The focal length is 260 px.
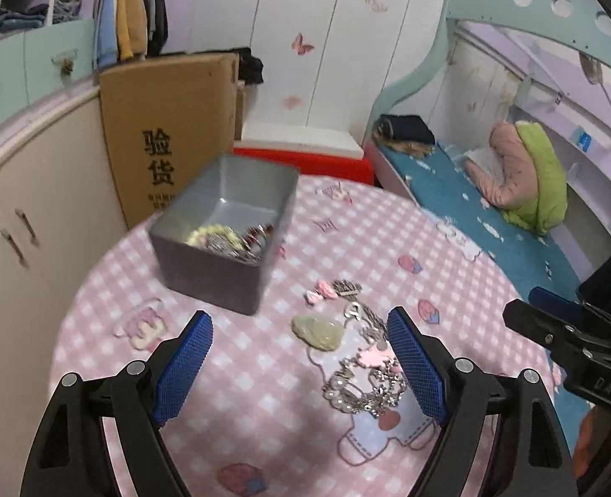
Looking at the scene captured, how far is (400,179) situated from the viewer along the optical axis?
1.14m

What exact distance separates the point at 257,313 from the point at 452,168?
158.0cm

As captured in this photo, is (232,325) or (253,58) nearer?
(232,325)

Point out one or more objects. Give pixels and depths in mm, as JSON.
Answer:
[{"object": "grey tin", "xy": [217, 236], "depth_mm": 261}]

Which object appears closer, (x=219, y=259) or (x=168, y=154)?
(x=219, y=259)

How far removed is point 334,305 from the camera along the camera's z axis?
237 mm

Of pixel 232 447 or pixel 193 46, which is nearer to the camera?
pixel 232 447

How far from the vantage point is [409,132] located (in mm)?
1264

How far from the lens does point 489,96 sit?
1.29m

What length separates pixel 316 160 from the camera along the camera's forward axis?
124.5 cm

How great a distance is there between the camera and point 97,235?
0.72 metres

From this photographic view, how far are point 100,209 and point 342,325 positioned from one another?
0.95m

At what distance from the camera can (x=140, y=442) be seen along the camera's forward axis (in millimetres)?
39

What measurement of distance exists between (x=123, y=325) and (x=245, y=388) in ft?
0.39

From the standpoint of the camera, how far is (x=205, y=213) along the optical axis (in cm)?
28.0

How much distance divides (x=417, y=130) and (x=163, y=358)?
154.8 centimetres

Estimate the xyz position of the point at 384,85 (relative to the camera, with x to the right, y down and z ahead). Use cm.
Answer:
(48.2, -97.3, 128.7)

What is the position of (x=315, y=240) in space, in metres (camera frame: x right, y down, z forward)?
(0.011, -0.009, 0.293)
